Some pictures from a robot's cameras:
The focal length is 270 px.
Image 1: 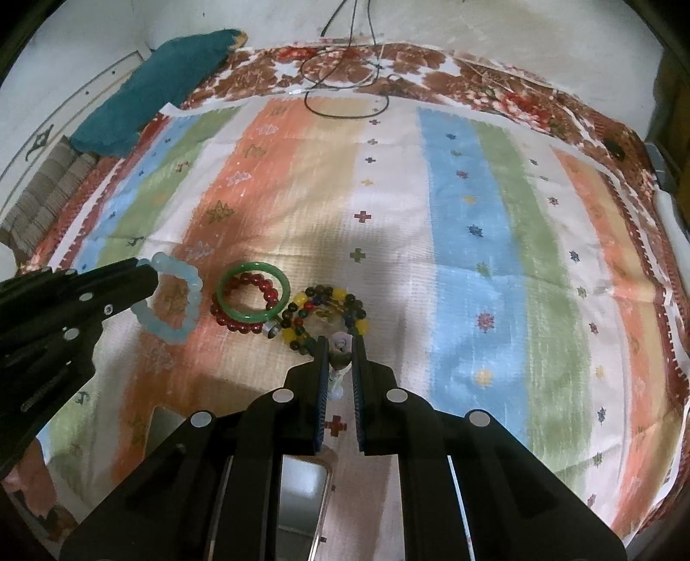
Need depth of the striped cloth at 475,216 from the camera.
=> About 307 mm from the camera.
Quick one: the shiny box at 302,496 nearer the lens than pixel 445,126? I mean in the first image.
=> Yes.
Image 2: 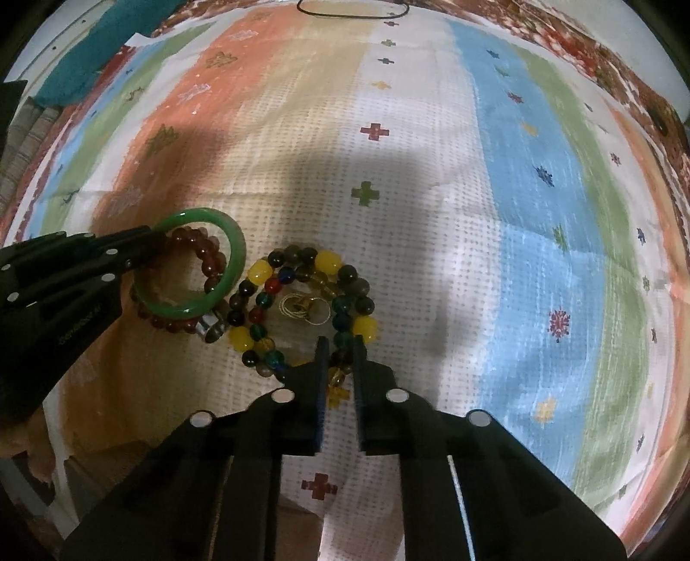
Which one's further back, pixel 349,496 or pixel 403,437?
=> Pixel 349,496, it's more distant.
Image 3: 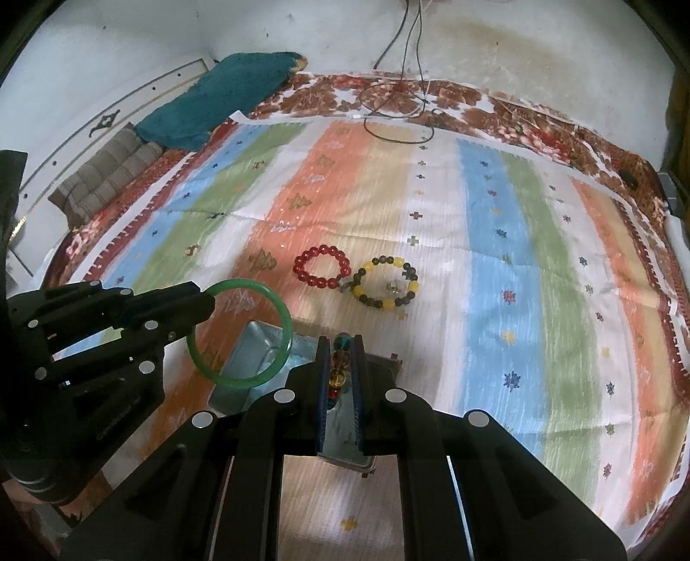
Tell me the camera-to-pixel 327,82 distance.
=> Depth: 751 mm.
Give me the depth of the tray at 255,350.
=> Roughly 238 mm from the viewpoint.
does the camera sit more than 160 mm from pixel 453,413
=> Yes.
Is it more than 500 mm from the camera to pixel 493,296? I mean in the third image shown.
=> No.
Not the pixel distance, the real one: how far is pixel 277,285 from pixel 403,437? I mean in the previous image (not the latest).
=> My estimate is 102 mm.
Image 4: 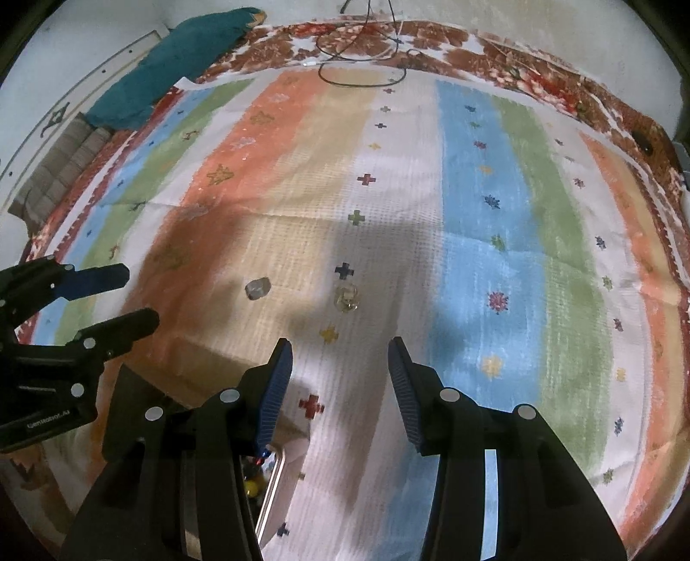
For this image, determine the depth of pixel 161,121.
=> It's roughly 421 mm from the lens.
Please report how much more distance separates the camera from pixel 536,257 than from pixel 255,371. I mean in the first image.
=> 50 mm farther.
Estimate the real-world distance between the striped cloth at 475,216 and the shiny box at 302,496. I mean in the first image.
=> Estimated: 346 mm.
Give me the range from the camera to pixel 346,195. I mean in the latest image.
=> It's roughly 264 mm from the lens.
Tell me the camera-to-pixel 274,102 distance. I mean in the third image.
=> The depth is 717 mm.
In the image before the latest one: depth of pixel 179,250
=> The camera is 373 mm from pixel 179,250.
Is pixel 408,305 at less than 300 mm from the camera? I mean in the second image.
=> Yes.
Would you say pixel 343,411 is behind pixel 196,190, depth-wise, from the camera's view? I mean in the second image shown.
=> No.
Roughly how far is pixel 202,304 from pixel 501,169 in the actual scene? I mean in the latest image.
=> Best guess: 374 mm.
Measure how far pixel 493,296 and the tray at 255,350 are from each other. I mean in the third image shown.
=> Roughly 284 mm.
